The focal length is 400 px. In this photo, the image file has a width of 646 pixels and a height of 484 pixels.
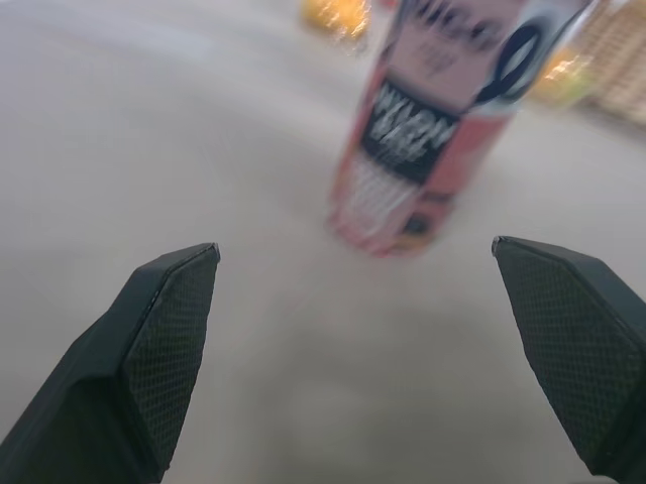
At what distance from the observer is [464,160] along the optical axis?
6.86 inches

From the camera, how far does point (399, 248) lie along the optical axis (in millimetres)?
205

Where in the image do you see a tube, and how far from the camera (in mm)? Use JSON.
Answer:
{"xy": [432, 111], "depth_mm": 161}

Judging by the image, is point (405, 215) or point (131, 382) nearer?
point (131, 382)

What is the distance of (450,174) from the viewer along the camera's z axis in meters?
0.177

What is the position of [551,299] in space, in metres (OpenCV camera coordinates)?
(0.045, 0.012, 0.079)

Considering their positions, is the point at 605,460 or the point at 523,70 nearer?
the point at 605,460

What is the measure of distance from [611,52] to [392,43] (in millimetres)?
478

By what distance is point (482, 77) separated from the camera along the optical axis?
5.88 inches

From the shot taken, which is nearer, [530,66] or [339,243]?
[530,66]

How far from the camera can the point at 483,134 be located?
0.546 feet

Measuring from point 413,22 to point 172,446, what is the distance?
6.21 inches

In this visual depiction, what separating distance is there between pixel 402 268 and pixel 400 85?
0.086 metres

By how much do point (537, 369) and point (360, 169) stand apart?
129mm

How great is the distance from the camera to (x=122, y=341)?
0.200ft

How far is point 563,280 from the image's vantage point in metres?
0.075

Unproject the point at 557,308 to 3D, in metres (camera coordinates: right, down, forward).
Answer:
(0.045, 0.013, 0.076)

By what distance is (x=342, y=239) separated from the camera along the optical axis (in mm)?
204
